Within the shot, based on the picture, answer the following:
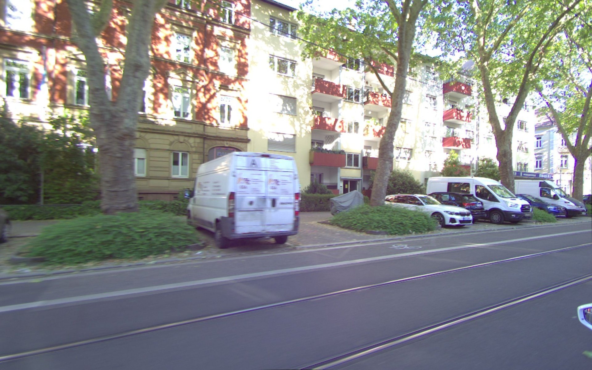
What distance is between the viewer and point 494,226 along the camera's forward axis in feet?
46.1

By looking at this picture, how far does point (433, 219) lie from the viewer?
12.7 m

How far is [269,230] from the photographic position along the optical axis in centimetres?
799

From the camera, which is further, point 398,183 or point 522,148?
point 522,148

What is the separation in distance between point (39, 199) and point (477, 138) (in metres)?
40.7

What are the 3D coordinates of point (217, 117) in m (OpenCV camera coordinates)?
(-5.48, -4.55, 20.60)

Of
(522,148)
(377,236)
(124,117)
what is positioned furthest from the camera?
(522,148)

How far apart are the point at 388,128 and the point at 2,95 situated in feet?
62.3

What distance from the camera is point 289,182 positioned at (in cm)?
829

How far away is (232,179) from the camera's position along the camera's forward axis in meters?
7.47

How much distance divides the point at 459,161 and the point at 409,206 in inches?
949

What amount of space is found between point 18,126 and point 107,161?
8.94 m

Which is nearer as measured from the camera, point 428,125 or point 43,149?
point 43,149

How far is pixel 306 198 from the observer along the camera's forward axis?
1992 cm

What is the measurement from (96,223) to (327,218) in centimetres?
969

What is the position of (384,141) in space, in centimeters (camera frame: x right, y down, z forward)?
(375, -193, 1327)

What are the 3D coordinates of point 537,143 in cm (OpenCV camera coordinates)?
(4167, -733, 5292)

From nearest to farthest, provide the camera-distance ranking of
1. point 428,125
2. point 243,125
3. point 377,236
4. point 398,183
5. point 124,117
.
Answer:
point 124,117
point 377,236
point 243,125
point 398,183
point 428,125

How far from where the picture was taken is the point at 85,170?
555 inches

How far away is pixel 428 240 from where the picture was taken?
9.75 meters

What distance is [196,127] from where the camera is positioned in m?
19.6

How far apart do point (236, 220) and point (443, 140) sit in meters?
30.8

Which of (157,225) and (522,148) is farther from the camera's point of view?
(522,148)
